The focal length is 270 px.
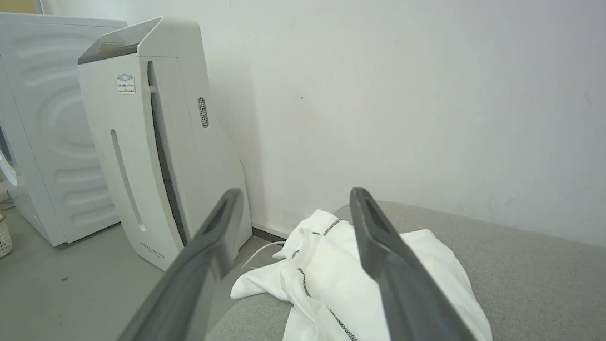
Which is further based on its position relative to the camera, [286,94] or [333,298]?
[286,94]

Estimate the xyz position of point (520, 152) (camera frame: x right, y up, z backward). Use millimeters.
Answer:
(469, 39, -567)

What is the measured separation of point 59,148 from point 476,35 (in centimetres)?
141.8

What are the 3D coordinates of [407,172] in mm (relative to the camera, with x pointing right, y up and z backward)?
(281, -6, -730)

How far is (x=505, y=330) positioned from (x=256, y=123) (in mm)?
899

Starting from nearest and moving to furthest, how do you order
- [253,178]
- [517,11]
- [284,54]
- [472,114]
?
1. [517,11]
2. [472,114]
3. [284,54]
4. [253,178]

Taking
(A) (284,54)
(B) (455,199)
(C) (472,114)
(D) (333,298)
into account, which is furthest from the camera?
(A) (284,54)

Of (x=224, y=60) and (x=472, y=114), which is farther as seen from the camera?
(x=224, y=60)

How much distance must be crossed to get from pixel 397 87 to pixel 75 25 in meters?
1.198

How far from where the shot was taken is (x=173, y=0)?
3.473 feet

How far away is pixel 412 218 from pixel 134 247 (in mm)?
1070

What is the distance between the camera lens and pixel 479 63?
1.854 ft

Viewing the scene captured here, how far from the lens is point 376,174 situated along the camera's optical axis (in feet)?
2.578

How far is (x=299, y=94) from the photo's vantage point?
33.84 inches

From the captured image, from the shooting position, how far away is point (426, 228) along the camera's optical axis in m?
0.450

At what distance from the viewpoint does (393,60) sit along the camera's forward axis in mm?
666

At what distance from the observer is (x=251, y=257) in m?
1.075

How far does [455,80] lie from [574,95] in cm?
21.6

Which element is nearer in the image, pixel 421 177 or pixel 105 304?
pixel 421 177

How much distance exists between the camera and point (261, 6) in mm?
839

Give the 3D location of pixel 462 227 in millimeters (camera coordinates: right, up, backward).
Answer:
(290, -103, -482)

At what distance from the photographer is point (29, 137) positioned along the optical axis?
3.114 ft

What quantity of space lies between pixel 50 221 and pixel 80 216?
11.0cm
